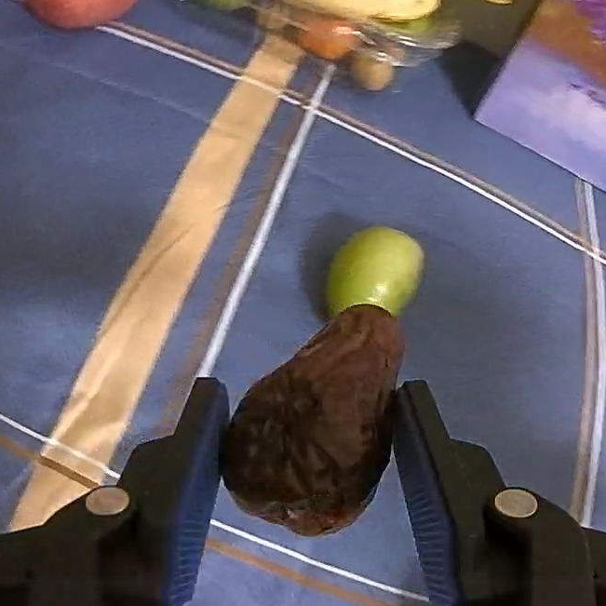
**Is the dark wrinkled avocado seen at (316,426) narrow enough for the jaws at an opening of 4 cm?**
Yes

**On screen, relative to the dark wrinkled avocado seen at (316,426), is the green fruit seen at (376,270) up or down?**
Up

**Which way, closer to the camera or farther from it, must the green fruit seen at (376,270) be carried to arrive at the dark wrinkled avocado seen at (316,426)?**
Closer

